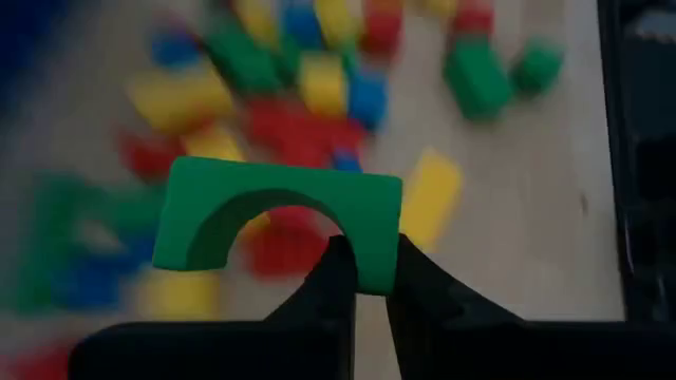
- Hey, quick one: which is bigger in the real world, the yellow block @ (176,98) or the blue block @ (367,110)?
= yellow block
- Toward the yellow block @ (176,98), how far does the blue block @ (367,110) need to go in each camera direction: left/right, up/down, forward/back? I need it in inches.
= left by 5.4, up by 0.2 and back by 0.6
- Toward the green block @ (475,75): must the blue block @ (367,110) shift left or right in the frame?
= right
